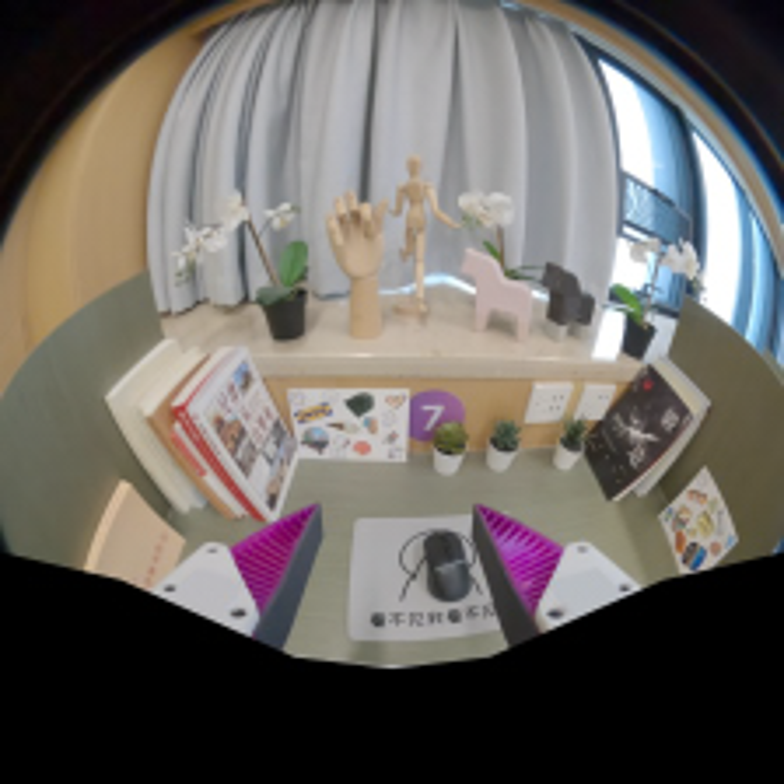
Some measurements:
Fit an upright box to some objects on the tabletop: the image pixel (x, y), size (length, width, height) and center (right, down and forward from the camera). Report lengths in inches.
- small potted succulent: [449, 439], [2.1, 1.5, 3.6], [4.0, 4.1, 20.5] in
- small potted succulent: [502, 446], [2.2, 1.5, 3.5], [7.8, 4.1, 20.6] in

